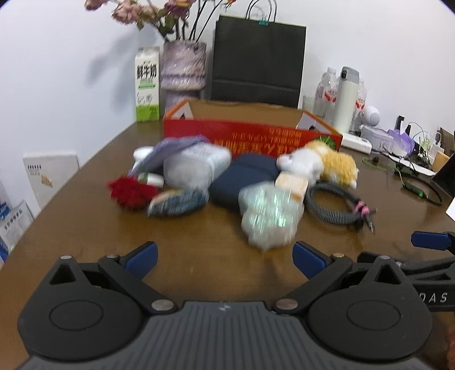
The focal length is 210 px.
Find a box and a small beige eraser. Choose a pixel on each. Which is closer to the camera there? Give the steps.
Box: at (244, 127), depth: about 34.4 cm
Small beige eraser: at (286, 180), depth: about 25.2 cm
Compare the depths: 25.2 < 34.4
Closer to the camera: small beige eraser
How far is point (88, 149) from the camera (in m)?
0.744
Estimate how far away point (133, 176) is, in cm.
21.5
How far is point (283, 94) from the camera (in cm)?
54.8
